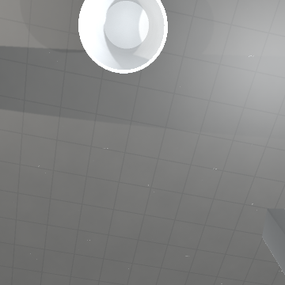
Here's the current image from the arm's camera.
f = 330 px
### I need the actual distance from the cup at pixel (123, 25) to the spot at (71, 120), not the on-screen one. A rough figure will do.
Around 14 centimetres.

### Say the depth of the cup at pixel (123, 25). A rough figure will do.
Around 39 centimetres.

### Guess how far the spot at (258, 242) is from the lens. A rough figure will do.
Around 52 centimetres.

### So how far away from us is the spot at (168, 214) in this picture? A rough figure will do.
Around 49 centimetres.

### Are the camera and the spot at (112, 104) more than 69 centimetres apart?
No.

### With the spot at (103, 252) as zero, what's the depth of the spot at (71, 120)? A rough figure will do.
Around -8 centimetres.

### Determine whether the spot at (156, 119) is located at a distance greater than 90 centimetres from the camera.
No.

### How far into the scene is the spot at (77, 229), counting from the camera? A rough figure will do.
Around 50 centimetres.

